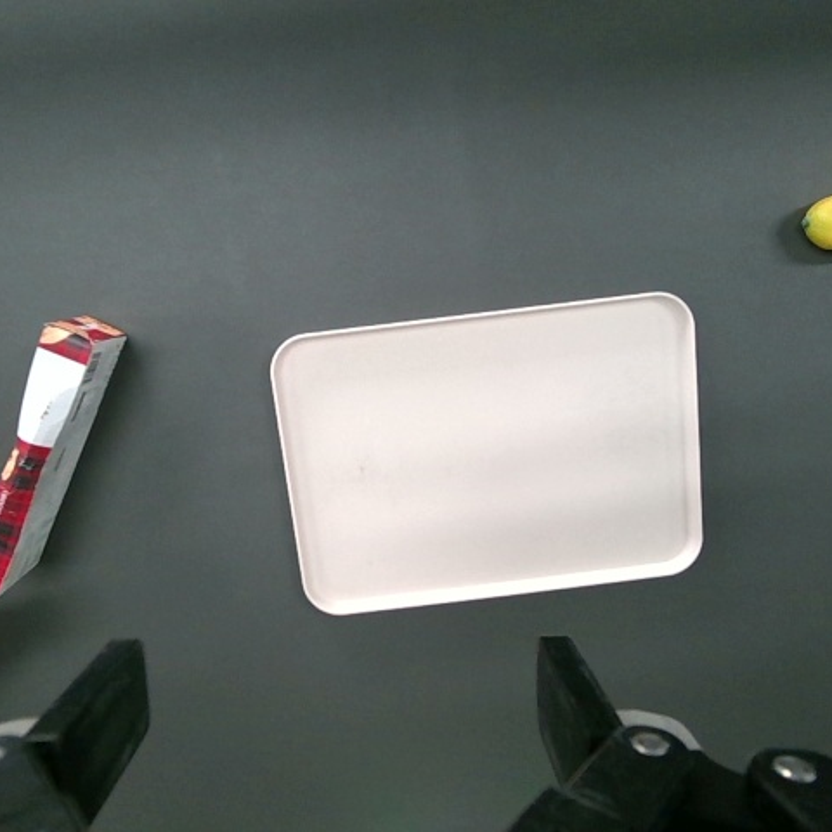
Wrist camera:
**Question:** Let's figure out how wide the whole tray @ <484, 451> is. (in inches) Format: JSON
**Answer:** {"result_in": 9.5}

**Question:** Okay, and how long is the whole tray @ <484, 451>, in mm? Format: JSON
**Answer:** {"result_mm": 349}

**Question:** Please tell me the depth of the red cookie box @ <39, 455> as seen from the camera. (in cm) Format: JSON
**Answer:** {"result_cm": 47.3}

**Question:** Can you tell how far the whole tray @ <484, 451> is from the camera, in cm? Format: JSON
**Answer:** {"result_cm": 55.9}

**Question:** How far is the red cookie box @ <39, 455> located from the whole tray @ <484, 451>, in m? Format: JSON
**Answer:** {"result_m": 0.338}

